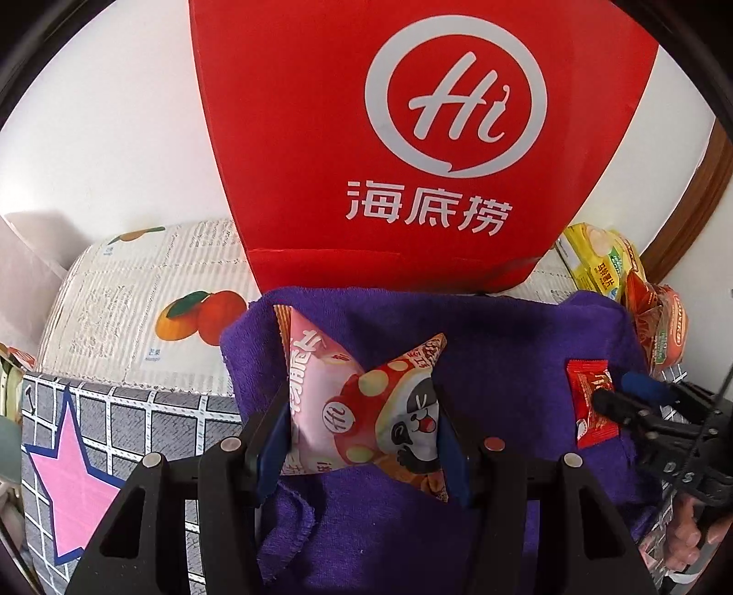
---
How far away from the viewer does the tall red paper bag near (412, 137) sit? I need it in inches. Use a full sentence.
Along the camera's viewing axis, the tall red paper bag near (412, 137) is 4.2 inches out.

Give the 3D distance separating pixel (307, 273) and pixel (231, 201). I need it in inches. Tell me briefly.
As the crow flies, pixel (307, 273) to pixel (231, 201) is 2.9 inches.

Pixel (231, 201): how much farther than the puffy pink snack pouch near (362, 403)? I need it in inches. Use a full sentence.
Taking the puffy pink snack pouch near (362, 403) as the reference, pixel (231, 201) is farther away by 1.5 inches.

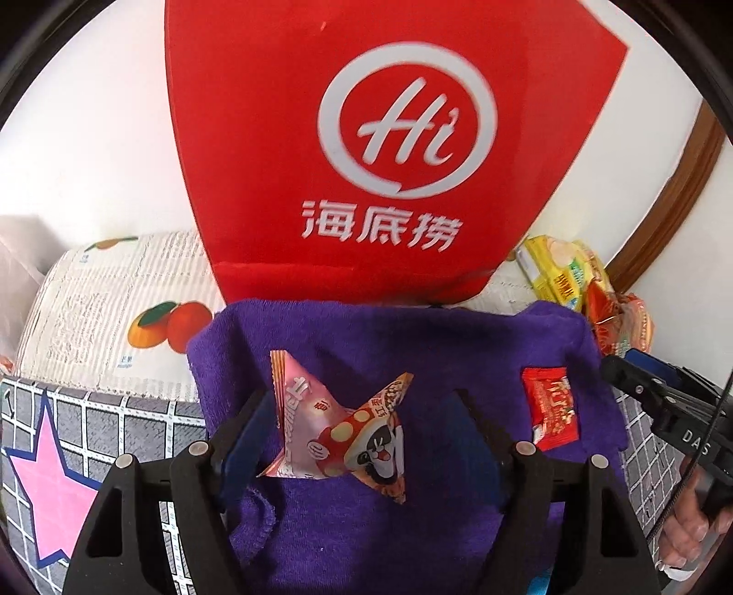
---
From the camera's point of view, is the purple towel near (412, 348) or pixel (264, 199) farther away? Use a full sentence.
In terms of distance to the camera, between pixel (264, 199) and the purple towel near (412, 348) the larger belongs to the purple towel near (412, 348).

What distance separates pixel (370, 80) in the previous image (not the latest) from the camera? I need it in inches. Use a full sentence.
By my estimate, pixel (370, 80) in the previous image (not the latest) is 3.2 inches from the camera.

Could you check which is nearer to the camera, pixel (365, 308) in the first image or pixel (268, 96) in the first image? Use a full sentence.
Pixel (365, 308) in the first image and pixel (268, 96) in the first image differ in depth, and the closer of them is pixel (268, 96) in the first image.

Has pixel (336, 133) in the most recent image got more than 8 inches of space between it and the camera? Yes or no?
No.

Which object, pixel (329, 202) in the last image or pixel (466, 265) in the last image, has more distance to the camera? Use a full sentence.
Seen from the camera, of pixel (329, 202) in the last image and pixel (466, 265) in the last image the further one is pixel (466, 265) in the last image.

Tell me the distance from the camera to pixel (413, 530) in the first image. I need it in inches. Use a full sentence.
The range from the camera to pixel (413, 530) in the first image is 5.2 inches.

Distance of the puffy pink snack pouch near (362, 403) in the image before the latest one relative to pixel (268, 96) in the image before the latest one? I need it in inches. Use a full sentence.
The Euclidean distance from pixel (268, 96) in the image before the latest one to the puffy pink snack pouch near (362, 403) in the image before the latest one measures 5.0 inches.

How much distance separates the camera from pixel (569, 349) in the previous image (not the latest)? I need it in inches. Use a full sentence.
Pixel (569, 349) in the previous image (not the latest) is at a depth of 7.6 inches.

